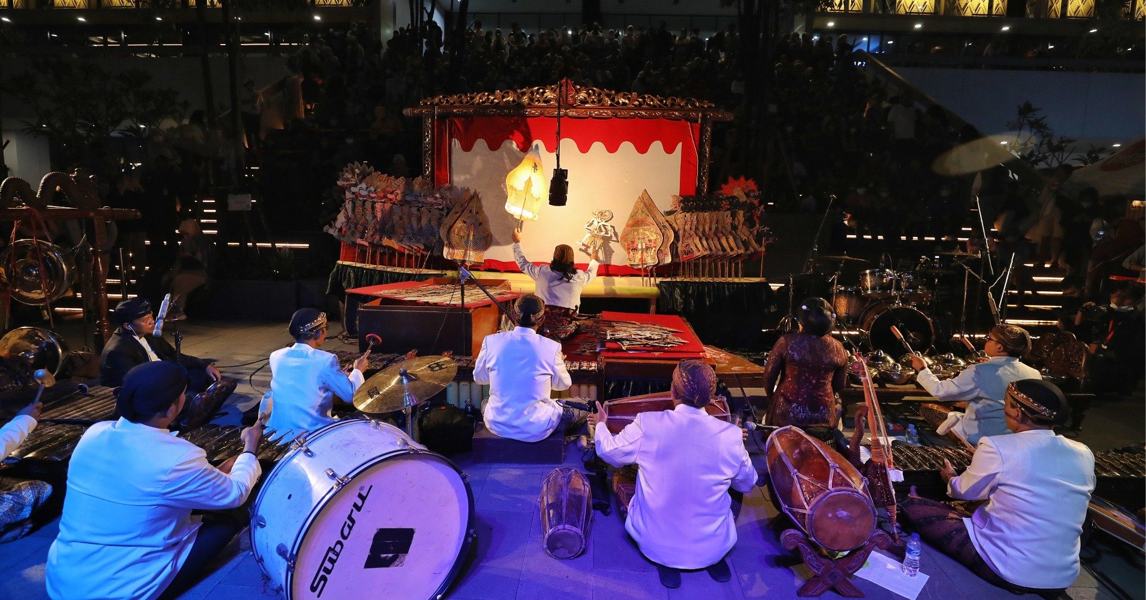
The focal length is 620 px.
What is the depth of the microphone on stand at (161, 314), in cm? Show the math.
Edges: (169, 293), (155, 336)
Physical size ≈ 38.6 cm
Size in the image = √((169 - 155)² + (336 - 293)²) = 45 px
Depth = focal length × physical size / size in the image = 620 × 38.6 / 45 = 531.8 cm
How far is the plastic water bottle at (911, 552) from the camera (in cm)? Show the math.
Edges: (916, 533), (909, 576)
Physical size ≈ 26.4 cm
Size in the image = √((916 - 909)² + (576 - 533)²) = 44 px
Depth = focal length × physical size / size in the image = 620 × 26.4 / 44 = 372.0 cm
